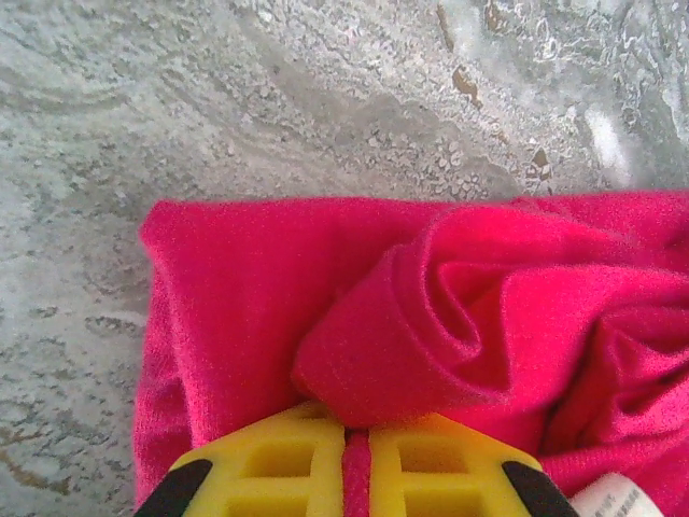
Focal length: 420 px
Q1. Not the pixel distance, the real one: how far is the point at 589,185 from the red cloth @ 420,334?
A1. 3.9 in

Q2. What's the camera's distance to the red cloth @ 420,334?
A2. 2.6 in

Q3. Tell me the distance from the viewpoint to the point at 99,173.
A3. 2.8 in

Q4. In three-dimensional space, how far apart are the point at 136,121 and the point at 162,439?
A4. 2.2 in

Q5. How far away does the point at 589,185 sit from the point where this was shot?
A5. 5.3 in

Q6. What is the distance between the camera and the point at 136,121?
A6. 2.9 in

